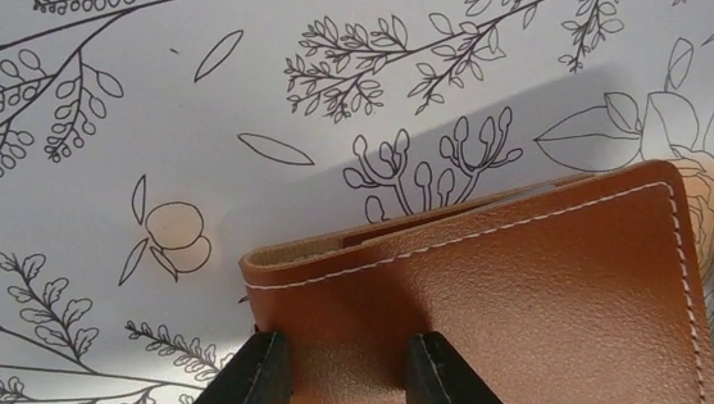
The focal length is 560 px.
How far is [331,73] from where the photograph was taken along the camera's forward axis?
9.4cm

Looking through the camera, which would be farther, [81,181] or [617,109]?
[617,109]

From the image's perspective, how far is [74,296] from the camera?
93mm

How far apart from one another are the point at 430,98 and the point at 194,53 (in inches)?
1.66

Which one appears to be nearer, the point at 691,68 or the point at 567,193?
the point at 567,193

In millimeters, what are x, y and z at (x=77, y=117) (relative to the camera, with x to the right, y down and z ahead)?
(-44, -13, 84)

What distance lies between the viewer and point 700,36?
114 millimetres

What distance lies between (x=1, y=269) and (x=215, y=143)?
1.58 inches

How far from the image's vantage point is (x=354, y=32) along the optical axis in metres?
0.093

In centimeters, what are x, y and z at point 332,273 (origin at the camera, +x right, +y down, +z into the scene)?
(-0.4, 1.2, 9.1)

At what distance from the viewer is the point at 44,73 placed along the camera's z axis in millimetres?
81

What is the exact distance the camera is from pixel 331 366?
9.6 centimetres

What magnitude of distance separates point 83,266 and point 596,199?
87 mm

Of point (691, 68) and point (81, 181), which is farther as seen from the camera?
point (691, 68)

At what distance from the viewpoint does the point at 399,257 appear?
0.092 meters

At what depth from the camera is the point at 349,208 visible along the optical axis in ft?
0.338

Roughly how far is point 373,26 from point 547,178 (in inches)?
1.91

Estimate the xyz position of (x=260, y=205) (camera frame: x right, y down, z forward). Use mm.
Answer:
(-17, 1, 98)

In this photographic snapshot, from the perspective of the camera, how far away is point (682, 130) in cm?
12.0

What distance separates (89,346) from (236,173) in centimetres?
4.0

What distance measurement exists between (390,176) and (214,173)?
32 millimetres
